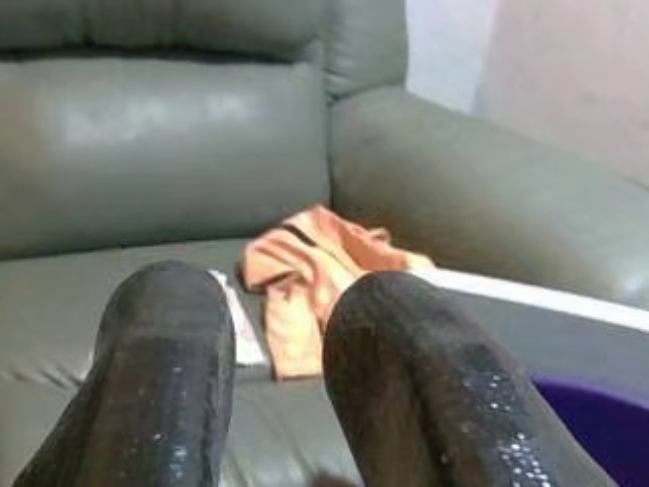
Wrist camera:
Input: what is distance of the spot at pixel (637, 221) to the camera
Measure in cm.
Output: 96.1 cm
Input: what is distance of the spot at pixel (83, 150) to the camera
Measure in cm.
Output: 98.6 cm
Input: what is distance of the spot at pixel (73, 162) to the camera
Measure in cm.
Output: 98.0 cm
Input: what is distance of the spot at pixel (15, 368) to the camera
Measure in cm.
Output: 79.3 cm
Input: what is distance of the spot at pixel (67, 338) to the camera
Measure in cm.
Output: 84.0 cm
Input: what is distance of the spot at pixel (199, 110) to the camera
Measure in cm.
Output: 106.9 cm
